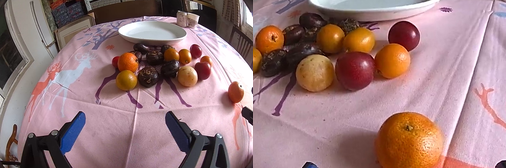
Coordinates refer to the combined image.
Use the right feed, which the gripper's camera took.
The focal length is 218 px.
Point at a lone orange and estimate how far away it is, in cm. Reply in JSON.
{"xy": [409, 149], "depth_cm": 12.9}
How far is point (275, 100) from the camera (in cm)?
20.7
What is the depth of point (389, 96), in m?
0.210
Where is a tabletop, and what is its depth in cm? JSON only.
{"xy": [477, 60], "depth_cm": 25.5}
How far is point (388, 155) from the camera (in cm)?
13.3
